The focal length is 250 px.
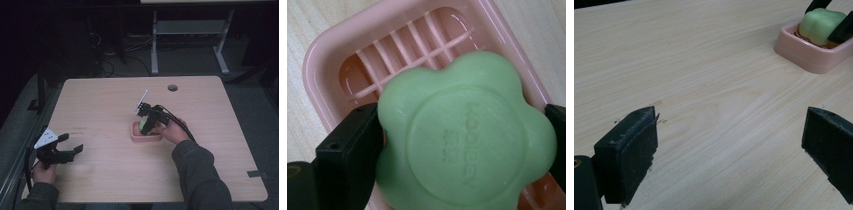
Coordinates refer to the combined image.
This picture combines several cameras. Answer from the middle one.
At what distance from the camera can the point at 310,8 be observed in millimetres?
135

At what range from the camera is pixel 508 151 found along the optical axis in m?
0.067

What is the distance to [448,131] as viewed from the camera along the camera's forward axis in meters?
0.067

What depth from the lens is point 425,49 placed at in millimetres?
117

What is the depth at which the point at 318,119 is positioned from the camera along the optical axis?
0.134 meters

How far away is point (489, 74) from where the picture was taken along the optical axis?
68 millimetres

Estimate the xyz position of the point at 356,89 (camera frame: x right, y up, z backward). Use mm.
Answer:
(-33, 7, -119)

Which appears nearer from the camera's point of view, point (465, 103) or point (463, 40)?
point (465, 103)

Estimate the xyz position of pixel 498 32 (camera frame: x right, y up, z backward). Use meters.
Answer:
(0.029, 0.030, -0.099)

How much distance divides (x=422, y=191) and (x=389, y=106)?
2.5 centimetres

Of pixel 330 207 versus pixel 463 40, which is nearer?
pixel 330 207

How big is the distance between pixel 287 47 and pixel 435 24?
0.081m

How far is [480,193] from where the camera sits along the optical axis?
67mm

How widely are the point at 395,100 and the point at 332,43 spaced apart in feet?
0.161

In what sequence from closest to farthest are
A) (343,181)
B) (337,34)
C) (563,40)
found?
(343,181), (337,34), (563,40)

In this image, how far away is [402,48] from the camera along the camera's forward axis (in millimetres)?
115

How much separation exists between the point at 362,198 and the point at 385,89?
0.106 feet
